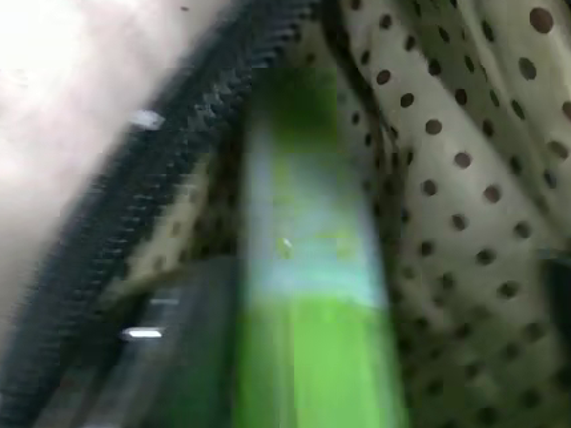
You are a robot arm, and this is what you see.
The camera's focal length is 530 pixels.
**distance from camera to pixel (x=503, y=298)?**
0.102 m

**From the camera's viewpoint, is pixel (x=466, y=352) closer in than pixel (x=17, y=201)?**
Yes

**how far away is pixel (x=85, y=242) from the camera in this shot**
0.071 m

